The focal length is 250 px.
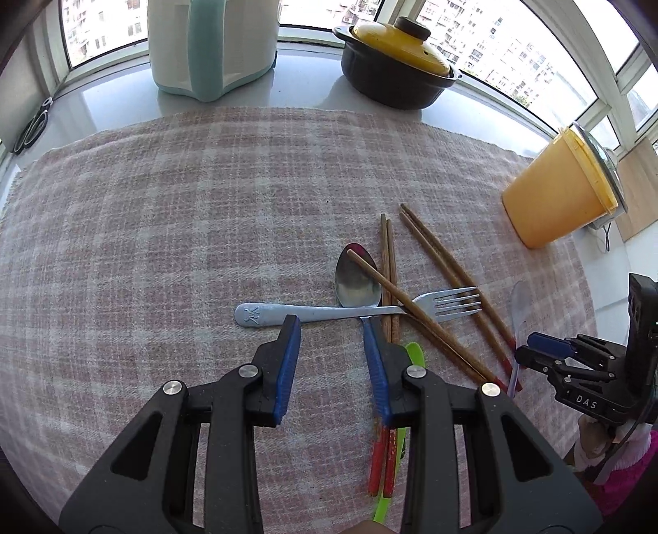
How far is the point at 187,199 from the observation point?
0.174 meters

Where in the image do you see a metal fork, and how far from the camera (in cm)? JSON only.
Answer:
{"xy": [329, 313], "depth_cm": 16.9}

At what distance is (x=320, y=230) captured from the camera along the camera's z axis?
0.631 feet

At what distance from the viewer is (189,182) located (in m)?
0.180

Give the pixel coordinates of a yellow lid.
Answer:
(392, 44)

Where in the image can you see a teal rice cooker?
[210,45]

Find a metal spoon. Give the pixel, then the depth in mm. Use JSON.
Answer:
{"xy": [357, 284], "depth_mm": 178}

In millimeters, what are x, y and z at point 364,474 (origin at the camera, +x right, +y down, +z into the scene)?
(25, 152, 131)

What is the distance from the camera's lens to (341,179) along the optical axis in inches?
8.51

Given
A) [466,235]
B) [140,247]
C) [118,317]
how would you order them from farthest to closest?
[466,235]
[140,247]
[118,317]

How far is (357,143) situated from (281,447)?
0.272 metres

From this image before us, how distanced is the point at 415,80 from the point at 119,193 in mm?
333

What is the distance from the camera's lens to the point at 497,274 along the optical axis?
0.742 feet

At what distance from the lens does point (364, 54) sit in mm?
226

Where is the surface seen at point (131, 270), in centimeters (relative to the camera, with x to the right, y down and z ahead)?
(-14.5, 0.7, 14.3)

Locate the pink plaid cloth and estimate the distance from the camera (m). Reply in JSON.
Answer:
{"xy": [165, 230], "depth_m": 0.161}

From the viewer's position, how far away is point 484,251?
0.232 metres

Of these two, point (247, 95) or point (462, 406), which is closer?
point (462, 406)

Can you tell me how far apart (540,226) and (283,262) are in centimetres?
29.4

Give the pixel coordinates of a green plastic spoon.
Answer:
[415,353]

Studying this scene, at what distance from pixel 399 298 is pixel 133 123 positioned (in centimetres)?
32.8

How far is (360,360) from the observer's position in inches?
6.44

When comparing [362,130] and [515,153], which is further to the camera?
[515,153]
